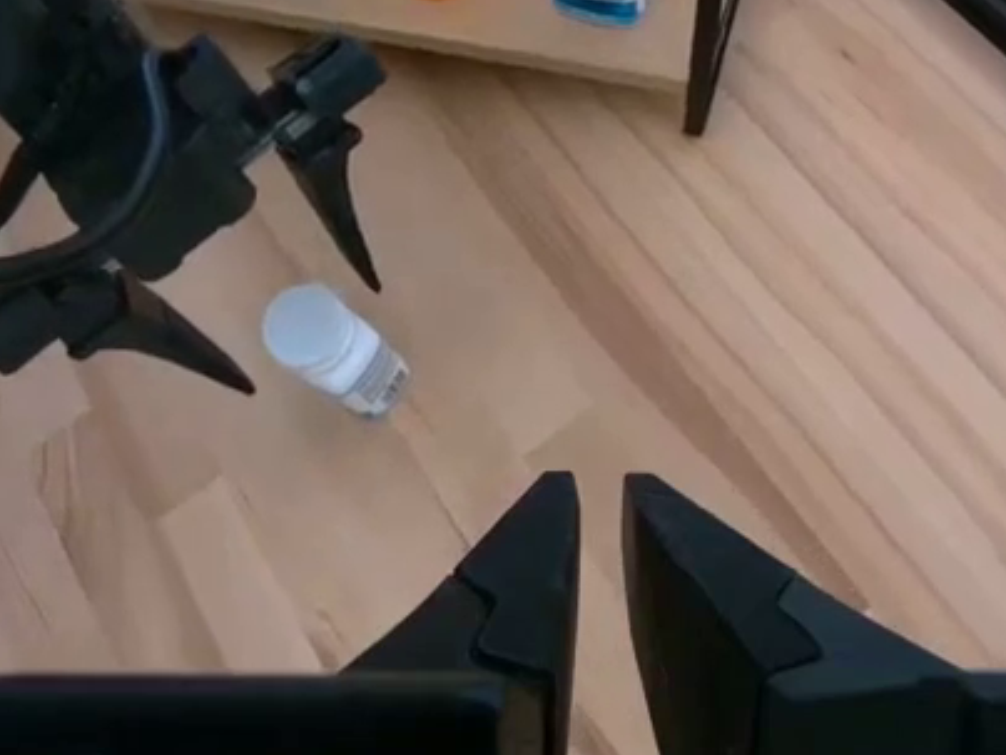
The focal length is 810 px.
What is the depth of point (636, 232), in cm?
43.8
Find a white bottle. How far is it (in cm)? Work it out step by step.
Pixel: (322, 342)
Opposite edges: (306, 383), (362, 319)
Apparent size = √((362 - 306)² + (383 - 319)²) = 85 px
Real size ≈ 3.8 cm
Depth = focal length × real size / apparent size = 810 × 3.8 / 85 = 36.2 cm
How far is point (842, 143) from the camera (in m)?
0.438
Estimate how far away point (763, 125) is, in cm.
44.6
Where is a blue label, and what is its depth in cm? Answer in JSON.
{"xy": [603, 11], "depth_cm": 41.7}
